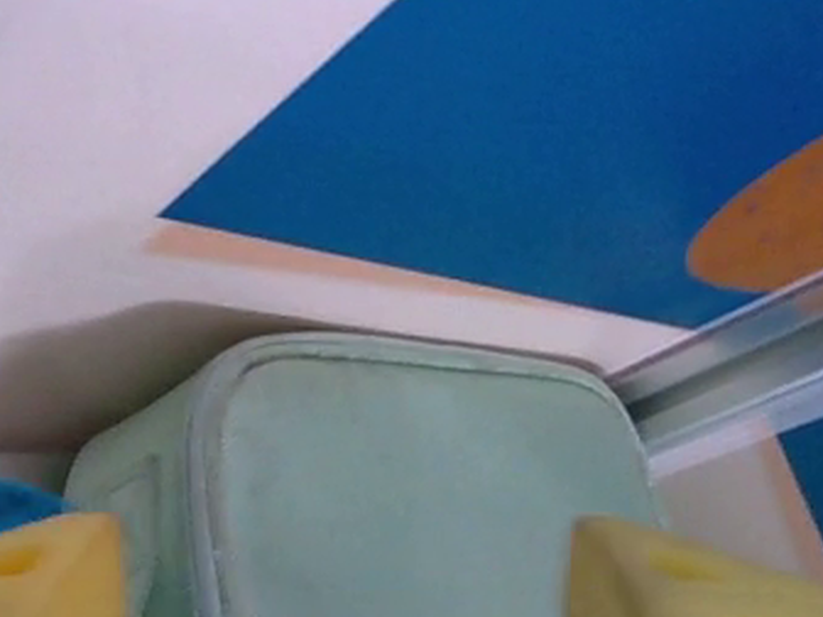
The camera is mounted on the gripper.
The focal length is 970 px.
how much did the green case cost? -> can't tell from the photo
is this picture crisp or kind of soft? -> kind of soft and grainy
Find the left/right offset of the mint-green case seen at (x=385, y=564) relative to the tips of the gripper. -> Right by 1.3 centimetres
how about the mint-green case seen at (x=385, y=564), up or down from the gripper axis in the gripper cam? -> Down
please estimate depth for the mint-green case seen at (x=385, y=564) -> 27.9 centimetres
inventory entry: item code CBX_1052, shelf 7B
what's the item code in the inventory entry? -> CBX_1052
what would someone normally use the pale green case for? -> it's normally for storing and carrying things.
